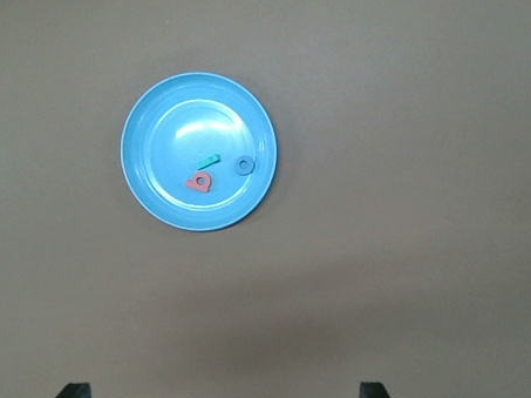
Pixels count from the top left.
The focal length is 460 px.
[INFO] the blue plate at (x=196, y=115) z-depth: 587 mm
[INFO] true width of the blue plate at (x=196, y=115): 197 mm
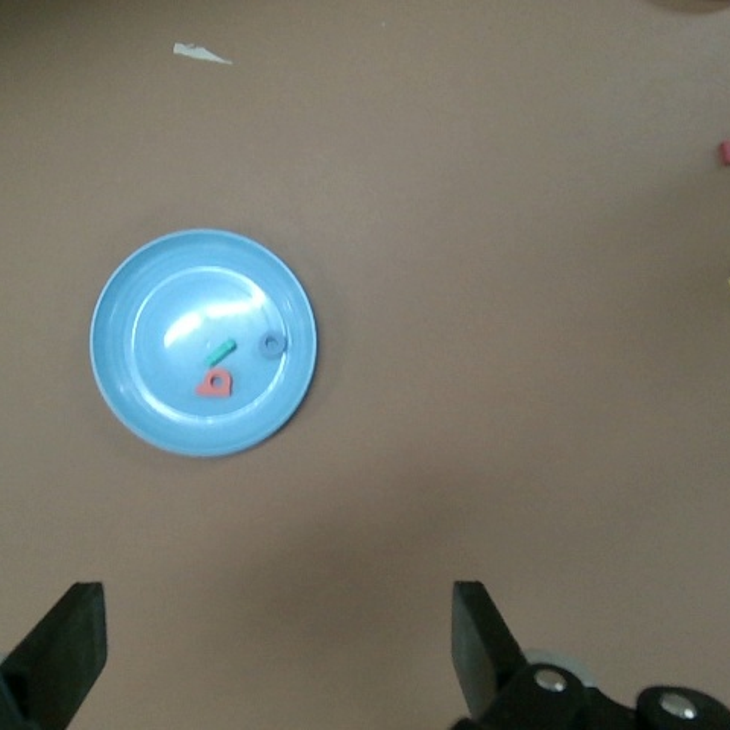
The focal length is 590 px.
[INFO] the blue plate at (x=196, y=292) z-depth: 536 mm
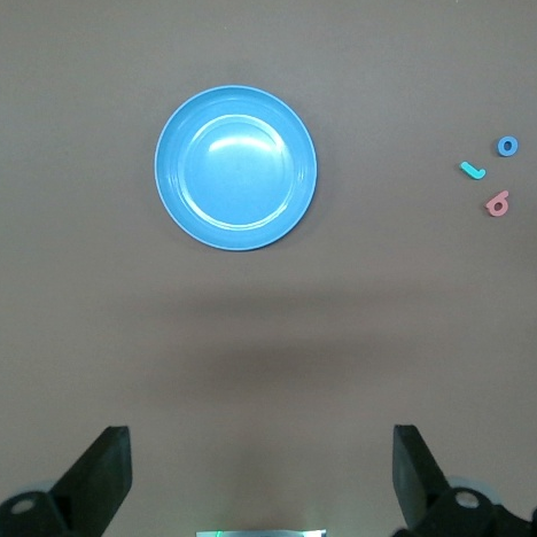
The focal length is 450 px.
[INFO] the blue plate at (x=235, y=155) z-depth: 560 mm
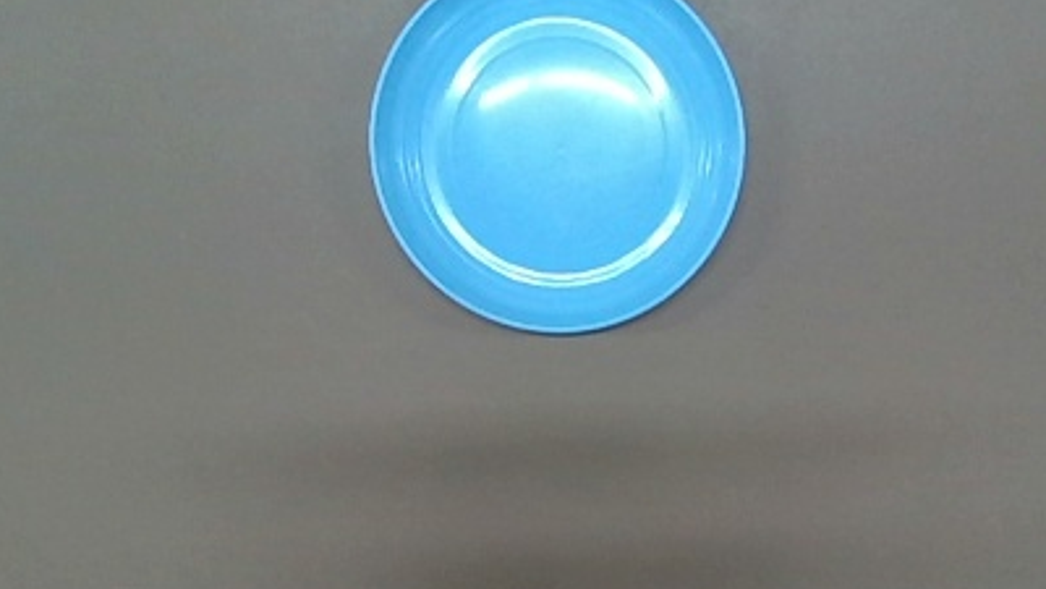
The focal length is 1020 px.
[INFO] the blue plate at (x=555, y=134) z-depth: 554 mm
